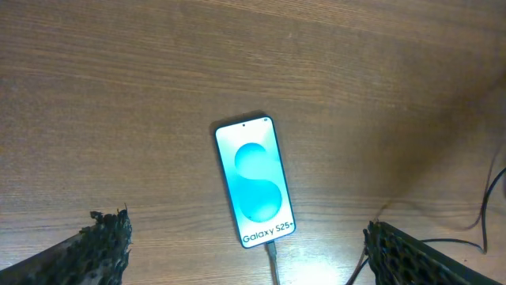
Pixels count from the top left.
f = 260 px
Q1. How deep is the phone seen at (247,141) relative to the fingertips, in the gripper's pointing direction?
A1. 8.4 inches

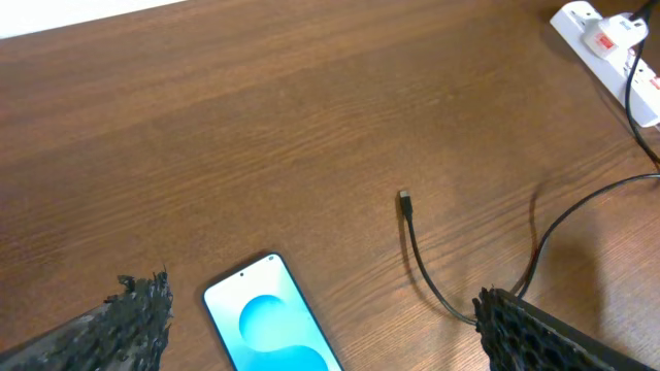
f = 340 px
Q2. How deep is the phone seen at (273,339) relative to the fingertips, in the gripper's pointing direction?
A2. 4.8 inches

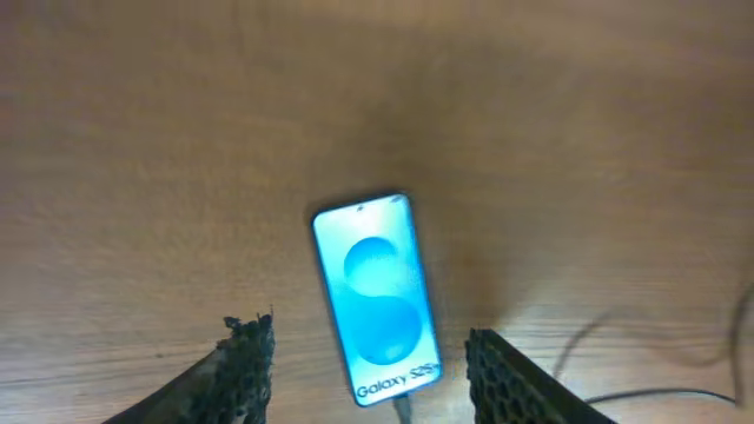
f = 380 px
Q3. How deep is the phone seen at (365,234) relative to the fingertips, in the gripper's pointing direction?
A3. 7.0 inches

